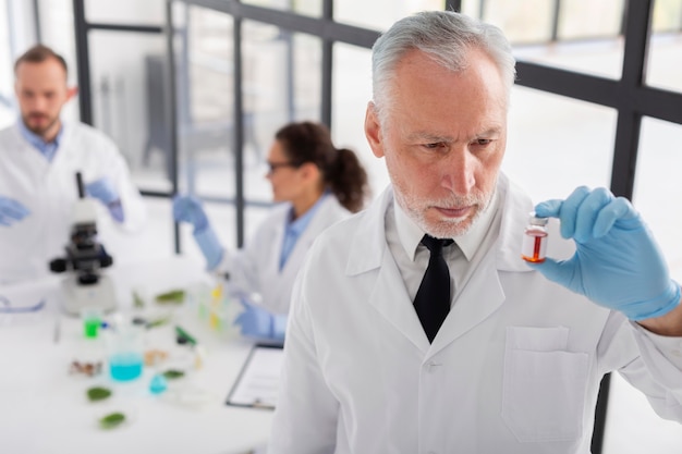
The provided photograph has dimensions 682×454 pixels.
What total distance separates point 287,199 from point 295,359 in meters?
1.39

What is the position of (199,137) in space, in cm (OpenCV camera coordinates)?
(-104, -66, 588)

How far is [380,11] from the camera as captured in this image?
3.22 m

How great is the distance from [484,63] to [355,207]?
1683mm

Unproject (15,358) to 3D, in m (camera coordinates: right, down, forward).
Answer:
(-1.10, 0.45, 2.71)

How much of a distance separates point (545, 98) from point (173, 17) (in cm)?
284

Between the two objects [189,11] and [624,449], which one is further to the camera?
[189,11]

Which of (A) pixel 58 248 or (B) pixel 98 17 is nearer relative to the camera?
(A) pixel 58 248

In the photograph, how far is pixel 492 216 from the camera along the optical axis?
5.59ft

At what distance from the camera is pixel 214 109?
5.77 meters

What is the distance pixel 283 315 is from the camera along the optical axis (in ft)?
9.50

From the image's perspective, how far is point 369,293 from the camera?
5.59 feet

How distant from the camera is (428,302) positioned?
165 centimetres

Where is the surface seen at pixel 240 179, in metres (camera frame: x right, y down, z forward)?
(-0.51, -0.24, 4.02)

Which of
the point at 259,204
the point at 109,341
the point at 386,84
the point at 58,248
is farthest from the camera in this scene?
the point at 259,204

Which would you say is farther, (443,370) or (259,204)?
(259,204)

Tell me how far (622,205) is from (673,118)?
2.14ft

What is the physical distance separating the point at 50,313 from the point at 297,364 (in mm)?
1643

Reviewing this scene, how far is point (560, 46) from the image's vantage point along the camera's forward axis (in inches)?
96.5

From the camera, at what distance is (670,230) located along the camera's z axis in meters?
2.10

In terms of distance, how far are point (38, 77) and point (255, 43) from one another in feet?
5.46

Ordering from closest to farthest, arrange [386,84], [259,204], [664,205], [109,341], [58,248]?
[386,84] → [664,205] → [109,341] → [58,248] → [259,204]

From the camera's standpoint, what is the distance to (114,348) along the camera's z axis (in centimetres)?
261
